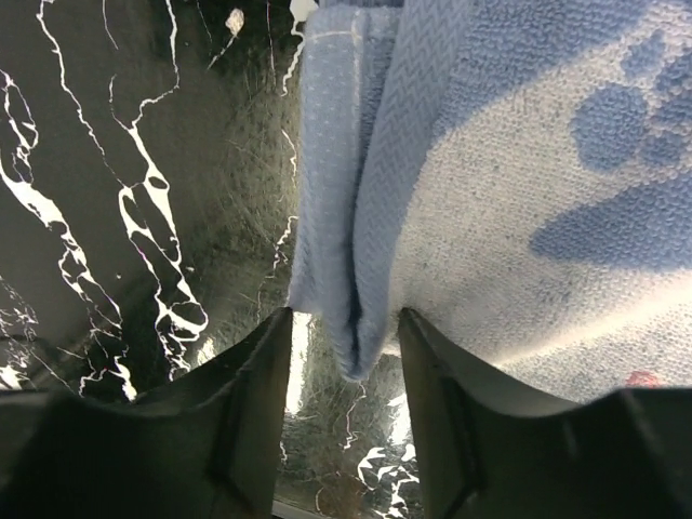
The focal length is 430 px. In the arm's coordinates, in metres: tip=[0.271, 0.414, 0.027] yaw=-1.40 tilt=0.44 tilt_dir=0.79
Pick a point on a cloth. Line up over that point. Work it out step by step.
Cloth: pixel (495, 148)
Going straight down, the gripper lands at: (345, 319)
Gap right in the picture ≈ 0.041 m
Gap up in the picture ≈ 0.063 m
Picture right, in the arm's axes = (cos(yaw), sin(yaw)) = (cos(-1.40), sin(-1.40)) = (0.170, -0.985)
Picture up, in the arm's axes = (-sin(yaw), cos(yaw)) = (0.985, 0.170)
Move = gap right × picture right + gap up × picture up = 0.041 × (0.170, -0.985) + 0.063 × (0.985, 0.170) = (0.069, -0.030) m
Target = tip + move = (0.271, 0.414) + (0.069, -0.030) = (0.340, 0.384) m
Length of the move = √(0.069² + (-0.030)²) = 0.075 m
Lined up to begin with (within 0.02 m)? 0.075 ≥ 0.02, so no
